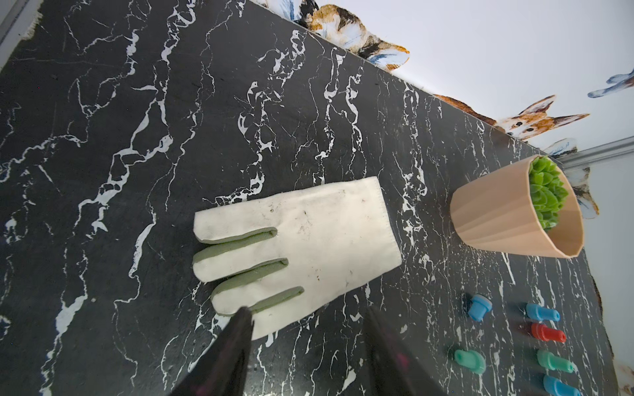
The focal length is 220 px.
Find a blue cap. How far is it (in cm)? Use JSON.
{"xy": [480, 303], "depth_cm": 35.2}
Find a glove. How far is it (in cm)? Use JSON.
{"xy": [302, 245], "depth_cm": 26.6}
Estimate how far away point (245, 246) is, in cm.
24.0
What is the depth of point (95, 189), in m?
0.21
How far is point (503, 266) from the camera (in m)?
0.43
